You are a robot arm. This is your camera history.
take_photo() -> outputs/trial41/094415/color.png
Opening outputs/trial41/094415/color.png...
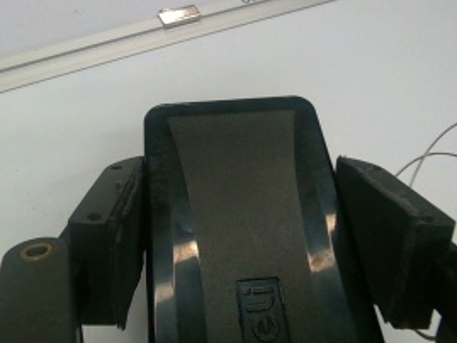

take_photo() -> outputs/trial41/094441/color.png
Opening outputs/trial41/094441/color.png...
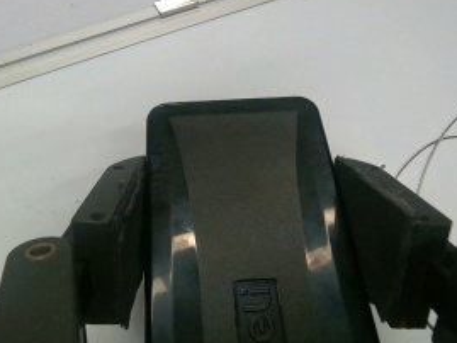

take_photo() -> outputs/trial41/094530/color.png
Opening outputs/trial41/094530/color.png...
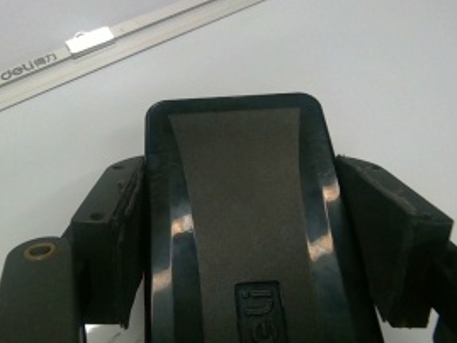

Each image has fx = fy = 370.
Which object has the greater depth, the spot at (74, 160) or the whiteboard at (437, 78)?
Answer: The whiteboard at (437, 78).
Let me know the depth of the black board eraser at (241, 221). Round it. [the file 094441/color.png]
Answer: About 8 cm.
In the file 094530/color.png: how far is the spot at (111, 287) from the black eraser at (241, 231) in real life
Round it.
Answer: About 3 cm.
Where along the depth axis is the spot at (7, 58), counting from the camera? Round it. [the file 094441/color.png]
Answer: About 14 cm.
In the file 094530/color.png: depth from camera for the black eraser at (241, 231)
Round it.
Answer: About 8 cm.
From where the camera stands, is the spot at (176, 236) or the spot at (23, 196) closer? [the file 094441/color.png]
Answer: The spot at (176, 236).
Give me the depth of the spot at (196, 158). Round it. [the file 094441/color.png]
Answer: About 9 cm.
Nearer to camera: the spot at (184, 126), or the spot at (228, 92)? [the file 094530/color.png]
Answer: The spot at (184, 126).
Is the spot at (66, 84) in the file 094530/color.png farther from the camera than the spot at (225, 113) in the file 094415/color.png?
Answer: Yes.
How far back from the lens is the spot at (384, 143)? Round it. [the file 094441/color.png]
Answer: About 14 cm.
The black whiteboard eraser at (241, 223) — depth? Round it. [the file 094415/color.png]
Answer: About 8 cm.
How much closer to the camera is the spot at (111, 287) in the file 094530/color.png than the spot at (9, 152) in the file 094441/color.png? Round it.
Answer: 6 cm.
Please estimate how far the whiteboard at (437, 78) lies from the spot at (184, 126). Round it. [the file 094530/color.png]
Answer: About 12 cm.
